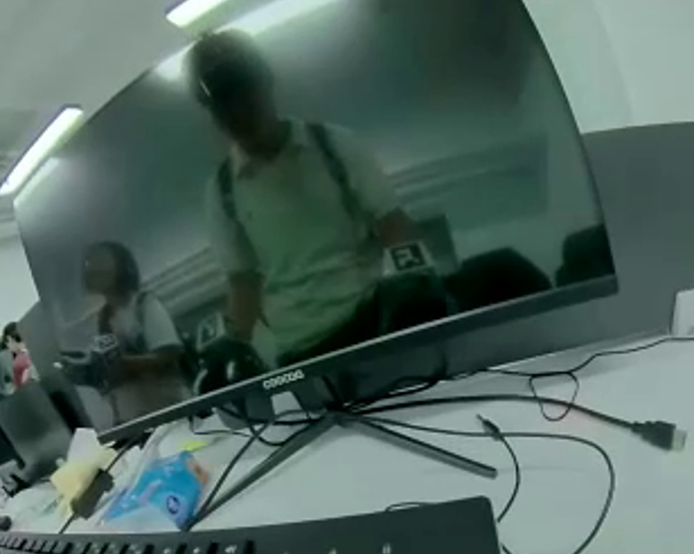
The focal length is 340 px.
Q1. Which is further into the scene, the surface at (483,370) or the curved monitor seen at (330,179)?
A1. The surface at (483,370).

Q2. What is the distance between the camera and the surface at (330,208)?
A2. 29 centimeters.

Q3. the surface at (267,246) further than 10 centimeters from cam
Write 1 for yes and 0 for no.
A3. 1

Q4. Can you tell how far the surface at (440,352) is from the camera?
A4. 39 centimeters.

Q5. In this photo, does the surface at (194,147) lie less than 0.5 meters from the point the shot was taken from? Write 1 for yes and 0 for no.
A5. 1

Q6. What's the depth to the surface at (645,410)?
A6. 22 centimeters.

